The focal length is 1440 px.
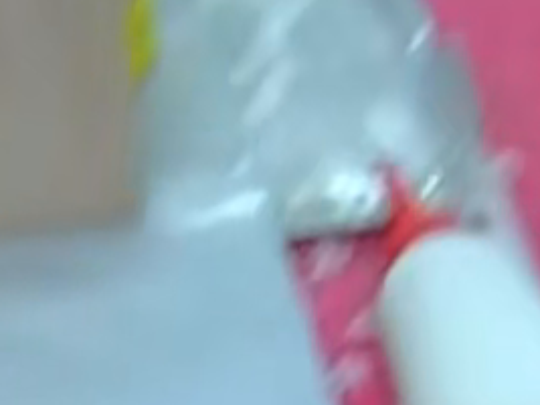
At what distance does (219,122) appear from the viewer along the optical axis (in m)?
0.565

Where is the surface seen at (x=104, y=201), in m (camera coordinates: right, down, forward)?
(-0.060, 0.000, 0.520)

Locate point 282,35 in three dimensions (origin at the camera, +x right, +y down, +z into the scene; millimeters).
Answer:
(5, -69, 599)

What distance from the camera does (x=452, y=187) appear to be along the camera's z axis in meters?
0.545

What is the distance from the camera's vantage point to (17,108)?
503 mm

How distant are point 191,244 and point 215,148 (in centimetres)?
4.8

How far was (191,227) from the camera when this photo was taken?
519 millimetres

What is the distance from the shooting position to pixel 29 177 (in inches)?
20.11

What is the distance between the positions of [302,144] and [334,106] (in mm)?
23

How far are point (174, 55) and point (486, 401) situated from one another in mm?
222

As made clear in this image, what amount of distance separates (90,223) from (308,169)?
90 millimetres

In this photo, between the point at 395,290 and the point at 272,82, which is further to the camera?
the point at 272,82

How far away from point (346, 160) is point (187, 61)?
81 millimetres

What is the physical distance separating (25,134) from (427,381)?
16.8 cm

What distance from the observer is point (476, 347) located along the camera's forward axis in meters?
0.442

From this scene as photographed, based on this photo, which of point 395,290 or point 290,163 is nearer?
point 395,290

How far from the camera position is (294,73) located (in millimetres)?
585

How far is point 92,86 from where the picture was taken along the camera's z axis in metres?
0.509

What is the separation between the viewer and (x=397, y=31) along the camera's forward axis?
1.948 feet

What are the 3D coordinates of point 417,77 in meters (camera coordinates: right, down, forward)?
(0.059, -0.049, 0.575)
